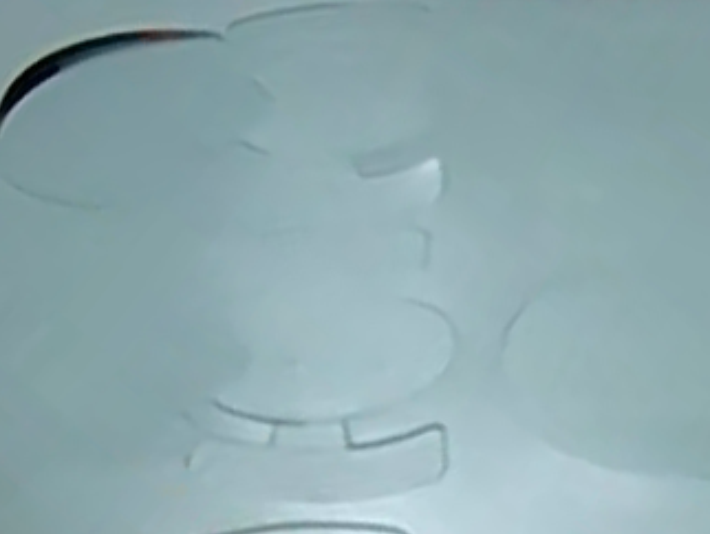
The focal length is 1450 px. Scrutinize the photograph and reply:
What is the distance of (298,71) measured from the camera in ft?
2.100

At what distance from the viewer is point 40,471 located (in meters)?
0.538

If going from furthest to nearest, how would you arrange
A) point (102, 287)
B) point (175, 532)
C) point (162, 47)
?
point (162, 47) > point (102, 287) > point (175, 532)

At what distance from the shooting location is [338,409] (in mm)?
546

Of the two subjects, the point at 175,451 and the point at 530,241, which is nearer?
the point at 175,451

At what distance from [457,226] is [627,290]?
7.3 cm

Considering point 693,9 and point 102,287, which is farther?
point 693,9

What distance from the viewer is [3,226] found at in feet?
1.993

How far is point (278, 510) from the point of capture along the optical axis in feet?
1.724

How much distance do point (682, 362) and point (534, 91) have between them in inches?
5.74

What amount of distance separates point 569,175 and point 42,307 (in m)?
0.226

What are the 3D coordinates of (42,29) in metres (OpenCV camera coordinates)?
(-0.144, -0.110, 0.661)

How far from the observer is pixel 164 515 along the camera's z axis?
1.718 feet

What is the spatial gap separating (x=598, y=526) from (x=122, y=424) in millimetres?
178

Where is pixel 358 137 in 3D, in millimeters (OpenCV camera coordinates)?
(1, -55, 620)

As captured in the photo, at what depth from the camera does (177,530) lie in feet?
1.708

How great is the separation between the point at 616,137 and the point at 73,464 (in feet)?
0.872

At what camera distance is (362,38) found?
65.0cm

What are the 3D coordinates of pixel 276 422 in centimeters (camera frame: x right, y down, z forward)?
(-2.9, 5.8, 54.4)

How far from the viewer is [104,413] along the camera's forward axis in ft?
1.806

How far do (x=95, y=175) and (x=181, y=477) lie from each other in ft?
0.511

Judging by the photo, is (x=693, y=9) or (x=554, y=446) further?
(x=693, y=9)

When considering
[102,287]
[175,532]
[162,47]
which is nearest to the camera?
[175,532]
